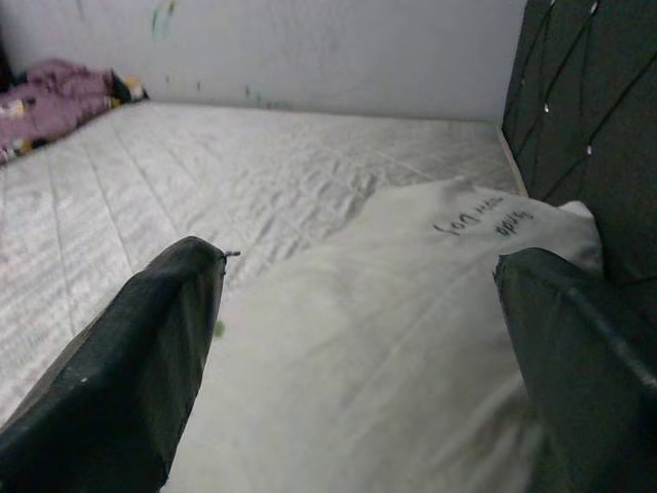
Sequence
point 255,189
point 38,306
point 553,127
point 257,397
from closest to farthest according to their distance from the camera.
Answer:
point 257,397 → point 38,306 → point 553,127 → point 255,189

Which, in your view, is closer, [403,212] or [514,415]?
[514,415]

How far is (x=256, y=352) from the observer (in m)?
0.350

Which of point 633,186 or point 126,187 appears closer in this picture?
point 633,186

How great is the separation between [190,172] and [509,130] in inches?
33.19

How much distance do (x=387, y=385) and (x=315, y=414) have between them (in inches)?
2.24

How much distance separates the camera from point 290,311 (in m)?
0.382

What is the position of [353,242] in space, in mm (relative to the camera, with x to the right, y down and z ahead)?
(28, 0, 469)

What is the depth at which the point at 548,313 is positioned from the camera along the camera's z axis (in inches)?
3.20

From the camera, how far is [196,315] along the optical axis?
3.24 inches

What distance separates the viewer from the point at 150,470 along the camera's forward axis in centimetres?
6.7

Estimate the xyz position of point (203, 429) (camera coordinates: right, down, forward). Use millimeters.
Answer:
(-93, 139, 311)

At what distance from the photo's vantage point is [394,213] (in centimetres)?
52.9

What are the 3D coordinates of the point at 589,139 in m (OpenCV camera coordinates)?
(0.381, -0.152, 0.612)

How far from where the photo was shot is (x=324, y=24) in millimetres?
1274

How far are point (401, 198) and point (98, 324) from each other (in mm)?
543

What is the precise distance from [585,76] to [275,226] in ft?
1.874

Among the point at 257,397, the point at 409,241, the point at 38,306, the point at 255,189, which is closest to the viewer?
the point at 257,397

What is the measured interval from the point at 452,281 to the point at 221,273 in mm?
326

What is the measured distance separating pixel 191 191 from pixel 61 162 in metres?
0.422

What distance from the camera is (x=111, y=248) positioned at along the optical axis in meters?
0.741

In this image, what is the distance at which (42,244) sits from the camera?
0.753 meters

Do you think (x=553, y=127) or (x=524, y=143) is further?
(x=524, y=143)
